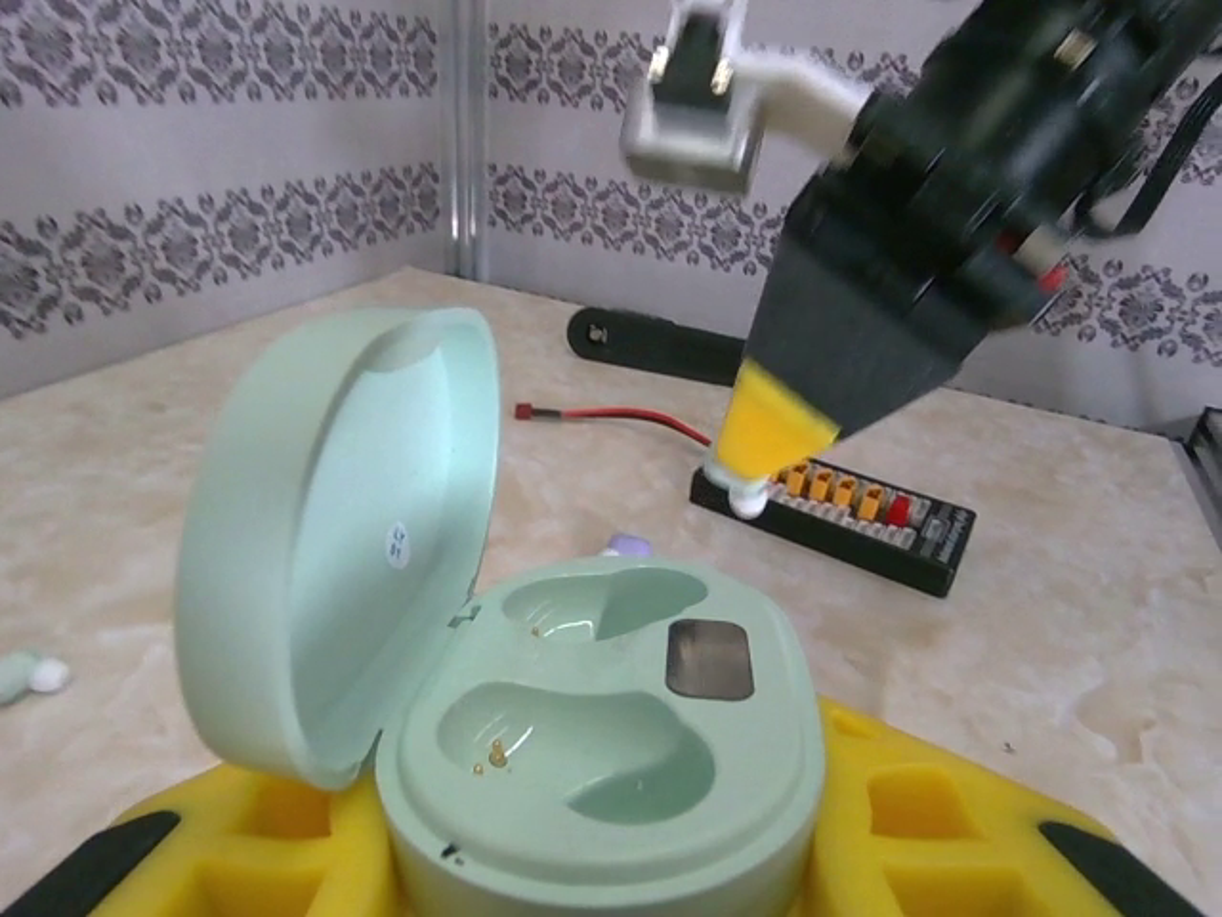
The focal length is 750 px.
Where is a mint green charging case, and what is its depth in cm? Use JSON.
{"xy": [587, 736], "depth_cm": 7.0}
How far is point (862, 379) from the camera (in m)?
0.20
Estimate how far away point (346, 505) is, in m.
0.07
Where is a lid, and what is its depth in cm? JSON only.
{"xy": [340, 507], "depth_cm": 7.3}
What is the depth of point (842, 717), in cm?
7.9
